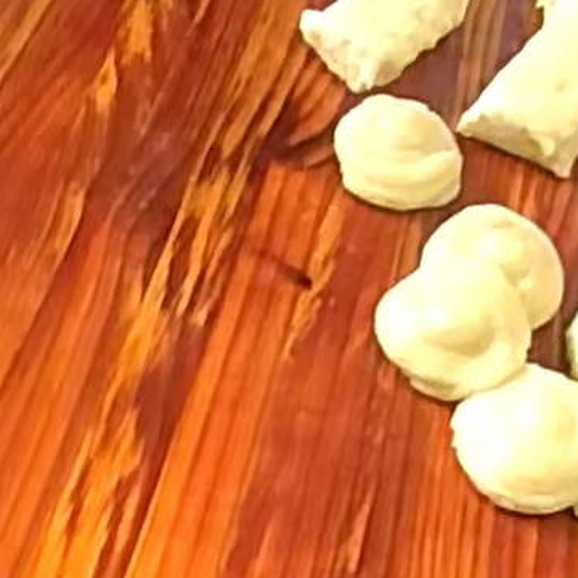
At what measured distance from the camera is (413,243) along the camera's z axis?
0.734 m

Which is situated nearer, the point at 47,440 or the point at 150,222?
the point at 47,440

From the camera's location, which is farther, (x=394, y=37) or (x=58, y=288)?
(x=394, y=37)

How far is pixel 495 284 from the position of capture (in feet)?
2.207

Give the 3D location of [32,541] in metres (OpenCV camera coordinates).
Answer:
(-0.124, 0.121, 0.586)

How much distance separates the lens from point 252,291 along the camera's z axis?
27.17 inches

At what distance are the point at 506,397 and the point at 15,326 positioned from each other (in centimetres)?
26.9

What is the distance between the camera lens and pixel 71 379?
2.116 feet

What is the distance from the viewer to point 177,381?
651 millimetres

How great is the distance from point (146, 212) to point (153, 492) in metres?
0.182

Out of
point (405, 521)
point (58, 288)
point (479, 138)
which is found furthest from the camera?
point (479, 138)

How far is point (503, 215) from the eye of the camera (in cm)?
72.3

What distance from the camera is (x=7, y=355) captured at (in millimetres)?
645

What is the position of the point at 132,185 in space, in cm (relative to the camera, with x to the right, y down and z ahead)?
(-9.6, -6.3, 72.5)

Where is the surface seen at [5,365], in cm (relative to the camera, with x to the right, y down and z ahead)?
(-15.2, 4.1, 64.0)

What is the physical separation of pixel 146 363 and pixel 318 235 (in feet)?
0.432

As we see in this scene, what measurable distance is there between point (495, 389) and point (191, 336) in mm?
168

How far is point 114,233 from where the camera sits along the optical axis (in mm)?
706

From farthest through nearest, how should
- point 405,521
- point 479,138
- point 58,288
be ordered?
1. point 479,138
2. point 58,288
3. point 405,521

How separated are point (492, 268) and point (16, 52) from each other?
13.78 inches

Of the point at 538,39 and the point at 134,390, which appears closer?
the point at 134,390

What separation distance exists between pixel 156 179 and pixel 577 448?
29.1 centimetres

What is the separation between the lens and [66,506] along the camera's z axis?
59.9cm
